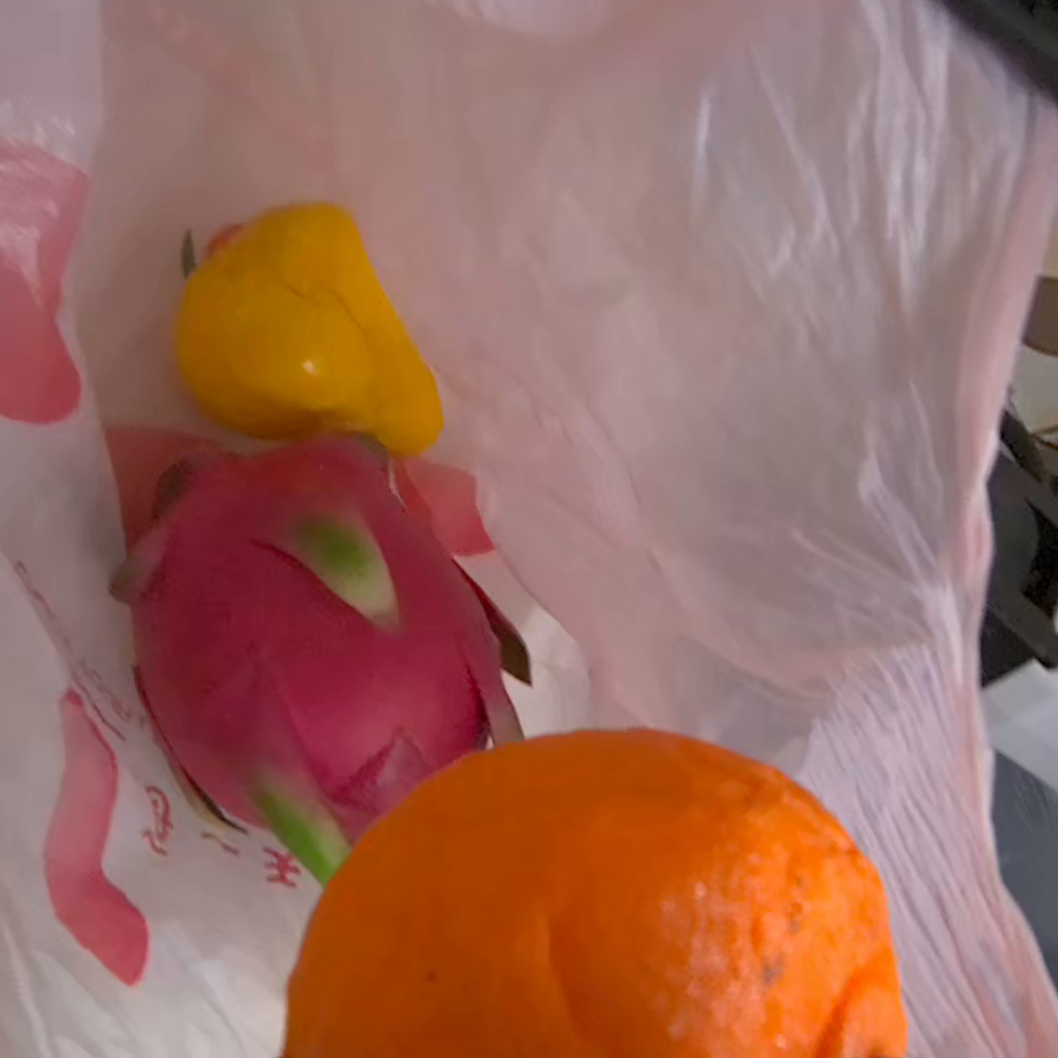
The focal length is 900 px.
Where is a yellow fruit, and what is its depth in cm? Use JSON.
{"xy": [298, 336], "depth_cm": 25.0}
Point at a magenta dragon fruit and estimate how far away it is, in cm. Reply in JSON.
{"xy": [305, 646], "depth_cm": 20.8}
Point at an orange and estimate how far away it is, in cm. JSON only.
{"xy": [588, 1057], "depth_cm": 6.9}
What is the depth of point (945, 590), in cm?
14.9
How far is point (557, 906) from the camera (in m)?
0.074
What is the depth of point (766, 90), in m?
0.134
